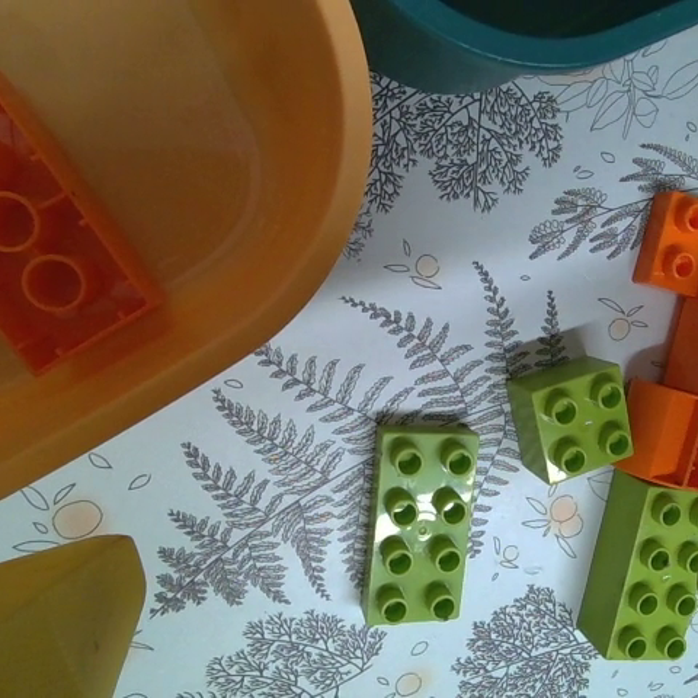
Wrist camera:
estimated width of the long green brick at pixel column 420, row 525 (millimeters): 32
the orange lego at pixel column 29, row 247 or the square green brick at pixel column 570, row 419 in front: orange lego
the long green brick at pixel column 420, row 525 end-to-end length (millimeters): 65
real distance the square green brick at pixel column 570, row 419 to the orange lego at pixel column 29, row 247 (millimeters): 149
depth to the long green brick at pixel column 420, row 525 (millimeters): 178
